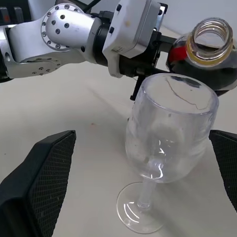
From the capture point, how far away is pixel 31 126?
36.3 cm

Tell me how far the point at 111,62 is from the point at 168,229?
0.215m

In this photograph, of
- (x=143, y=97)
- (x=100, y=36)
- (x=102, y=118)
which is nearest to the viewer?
(x=143, y=97)

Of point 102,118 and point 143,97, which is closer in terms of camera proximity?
point 143,97

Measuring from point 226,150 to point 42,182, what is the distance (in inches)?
3.03

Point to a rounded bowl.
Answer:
[168,143]

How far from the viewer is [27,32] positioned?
248 mm

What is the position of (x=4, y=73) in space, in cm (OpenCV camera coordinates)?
(-14.7, -5.8, 25.8)

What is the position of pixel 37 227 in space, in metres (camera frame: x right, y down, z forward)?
(-0.025, 0.034, 0.063)

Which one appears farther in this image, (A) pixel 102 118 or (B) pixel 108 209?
(A) pixel 102 118

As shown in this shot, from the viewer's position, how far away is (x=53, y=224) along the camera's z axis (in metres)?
0.074

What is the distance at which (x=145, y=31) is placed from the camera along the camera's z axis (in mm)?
186

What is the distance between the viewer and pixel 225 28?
0.167 metres

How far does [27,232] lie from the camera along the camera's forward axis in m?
0.062

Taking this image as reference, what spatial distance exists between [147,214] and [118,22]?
228mm

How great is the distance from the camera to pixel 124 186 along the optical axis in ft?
0.937

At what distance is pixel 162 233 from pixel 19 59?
276mm

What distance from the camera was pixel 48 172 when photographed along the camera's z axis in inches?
2.75
